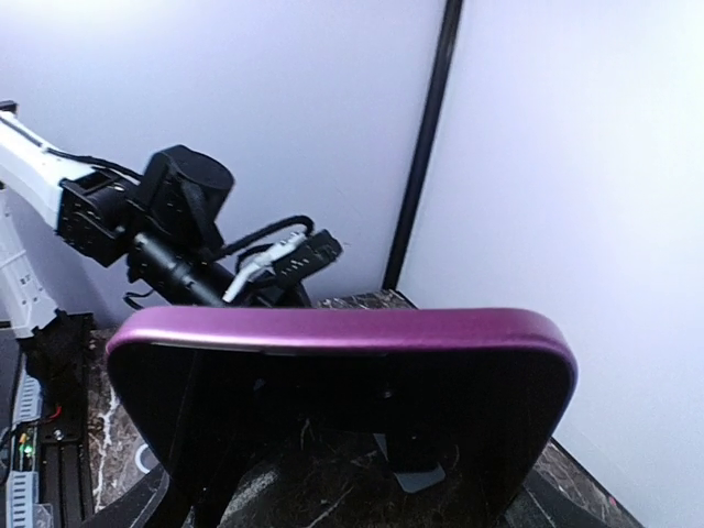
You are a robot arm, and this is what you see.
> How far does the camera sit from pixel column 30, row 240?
It's about 510 mm away.
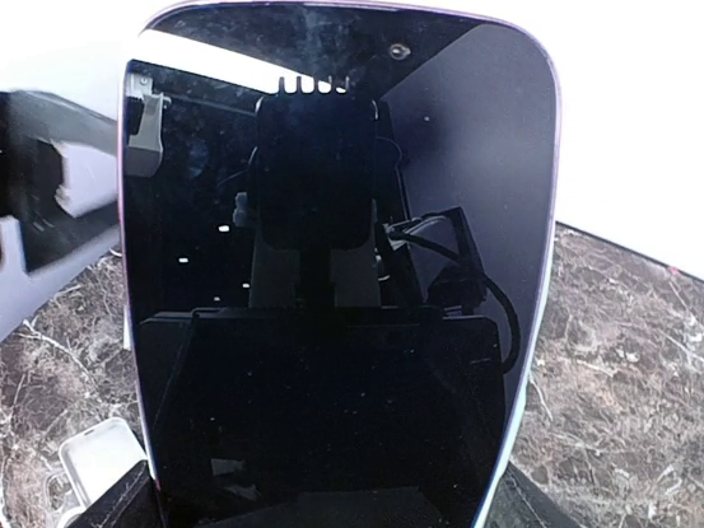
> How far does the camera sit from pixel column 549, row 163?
It's about 65 mm away.
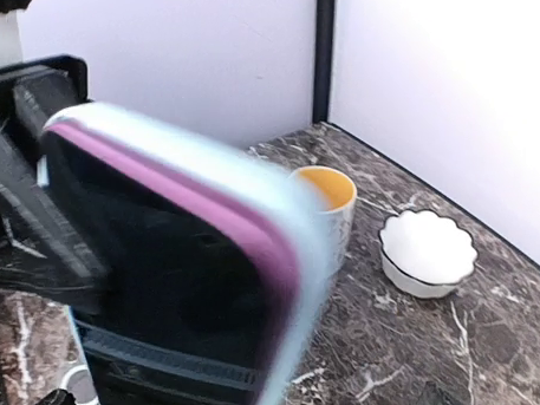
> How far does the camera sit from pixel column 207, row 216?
It's about 63 mm away.
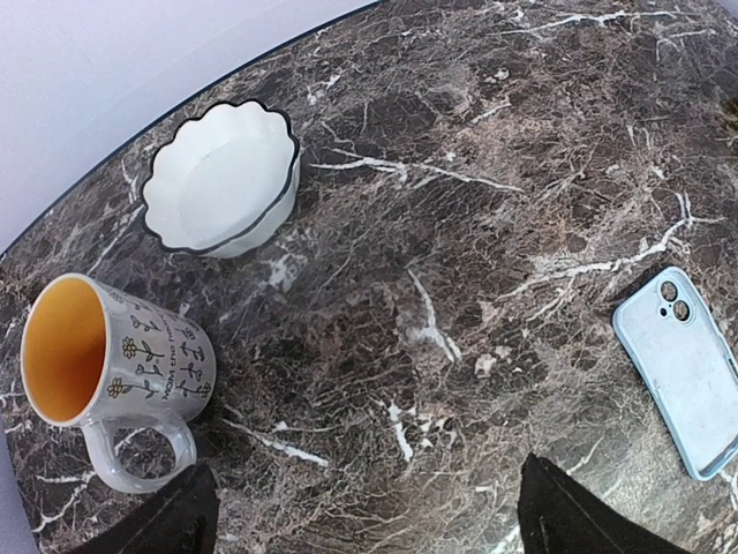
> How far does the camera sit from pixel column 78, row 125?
It's about 347 mm away.
